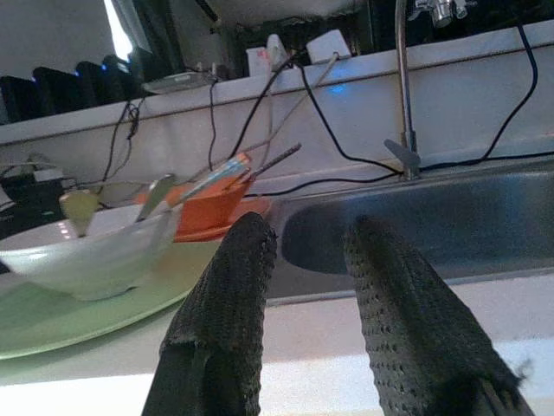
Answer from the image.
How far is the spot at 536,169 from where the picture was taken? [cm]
Around 56.6 cm.
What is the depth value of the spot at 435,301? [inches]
The camera is 2.6 in from the spot at 435,301.
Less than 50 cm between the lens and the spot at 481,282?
Yes
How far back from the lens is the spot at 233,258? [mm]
It's roughly 75 mm from the lens.
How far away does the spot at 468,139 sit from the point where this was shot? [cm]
Looks like 67.0 cm.
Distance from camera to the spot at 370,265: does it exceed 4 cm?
Yes
